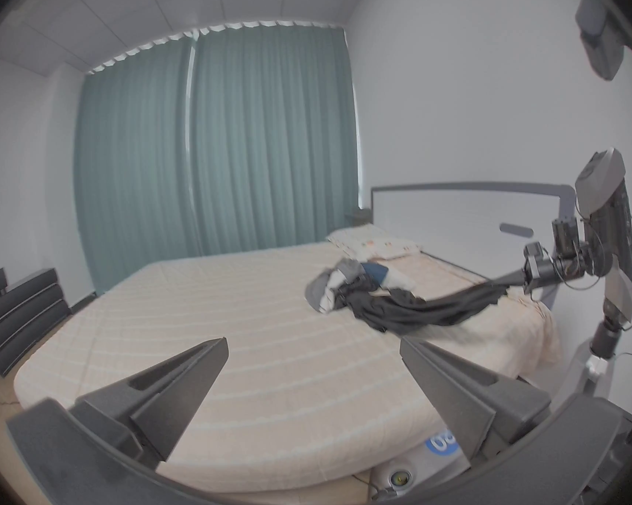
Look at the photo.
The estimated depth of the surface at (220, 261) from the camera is 1328 mm.
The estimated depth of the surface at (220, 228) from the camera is 1758 mm.
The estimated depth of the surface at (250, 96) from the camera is 1463 mm.
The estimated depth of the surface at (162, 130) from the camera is 1342 mm.
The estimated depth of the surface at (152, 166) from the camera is 1418 mm.
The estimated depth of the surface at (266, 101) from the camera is 1518 mm.
